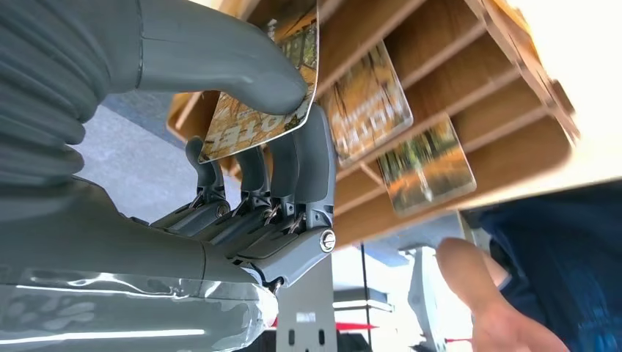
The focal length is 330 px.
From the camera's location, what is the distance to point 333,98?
155 millimetres

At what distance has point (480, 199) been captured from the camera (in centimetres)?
15.3

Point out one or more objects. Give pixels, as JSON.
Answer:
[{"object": "card", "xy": [246, 124]}]
